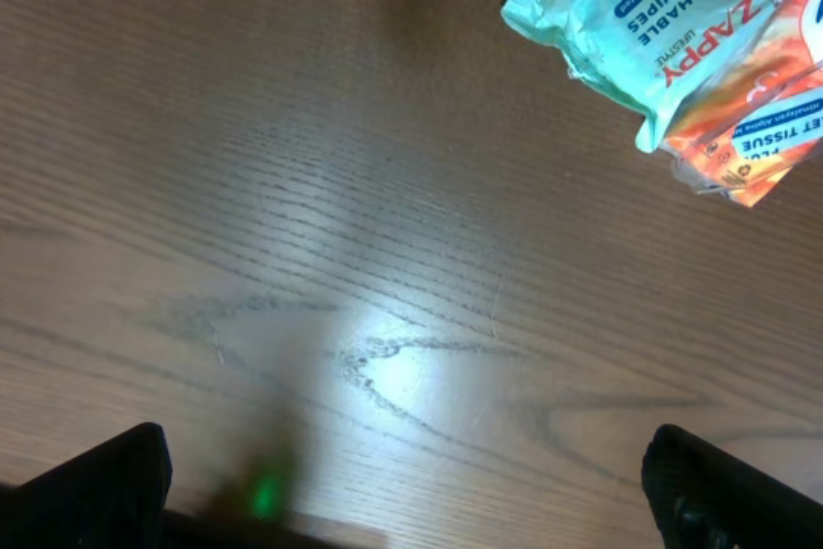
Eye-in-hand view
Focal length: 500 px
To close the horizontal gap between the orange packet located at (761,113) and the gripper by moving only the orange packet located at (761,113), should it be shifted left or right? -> Left.
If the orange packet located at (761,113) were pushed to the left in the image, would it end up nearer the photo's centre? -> Yes.
